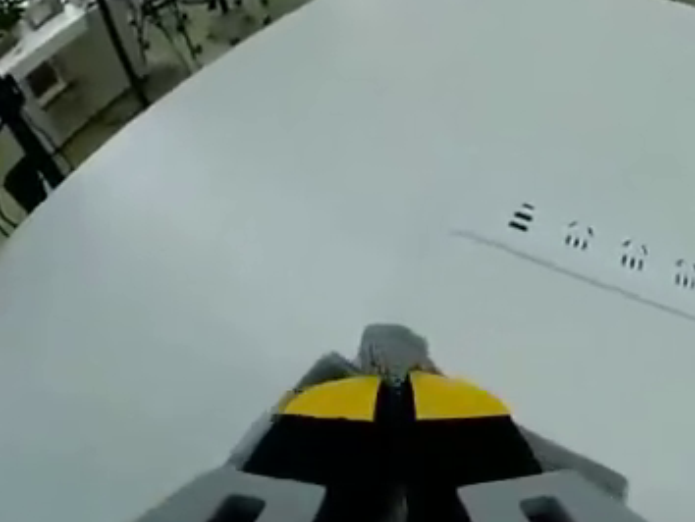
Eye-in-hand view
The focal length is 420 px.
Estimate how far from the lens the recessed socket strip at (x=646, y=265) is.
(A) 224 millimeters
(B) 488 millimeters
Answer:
(A) 224 millimeters
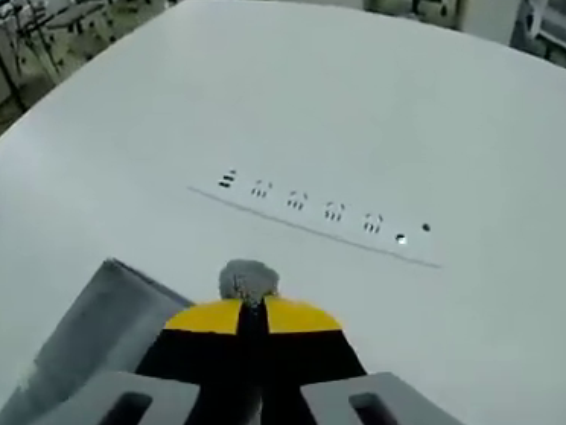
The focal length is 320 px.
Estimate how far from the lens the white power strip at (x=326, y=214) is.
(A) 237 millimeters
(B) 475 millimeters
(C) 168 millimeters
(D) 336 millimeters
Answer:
(D) 336 millimeters
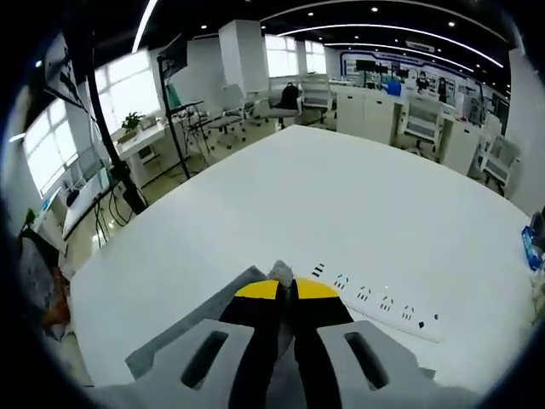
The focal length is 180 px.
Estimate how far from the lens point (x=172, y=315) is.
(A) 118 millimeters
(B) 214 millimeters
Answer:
(B) 214 millimeters
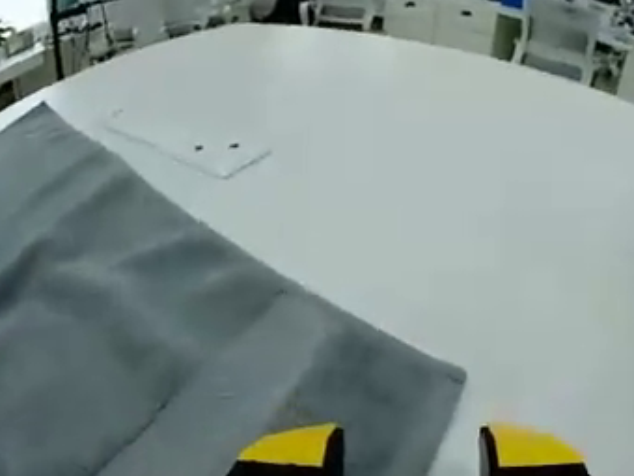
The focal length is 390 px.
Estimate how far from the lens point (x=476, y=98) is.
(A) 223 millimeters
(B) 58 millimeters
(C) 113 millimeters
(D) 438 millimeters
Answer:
(D) 438 millimeters
